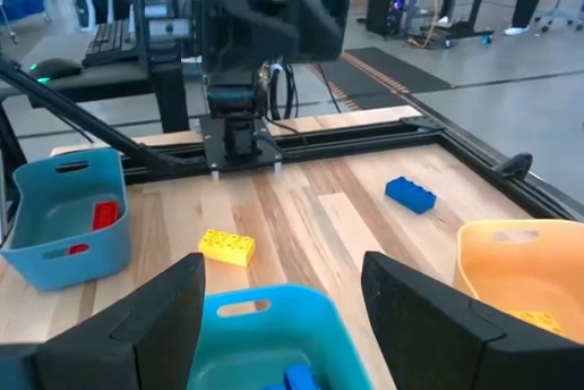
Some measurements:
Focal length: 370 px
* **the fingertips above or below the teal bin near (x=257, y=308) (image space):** above
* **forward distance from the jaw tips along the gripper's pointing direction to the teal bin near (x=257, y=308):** 19 centimeters
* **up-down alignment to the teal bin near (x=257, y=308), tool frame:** 15 centimeters down
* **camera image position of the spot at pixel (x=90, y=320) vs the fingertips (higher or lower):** lower
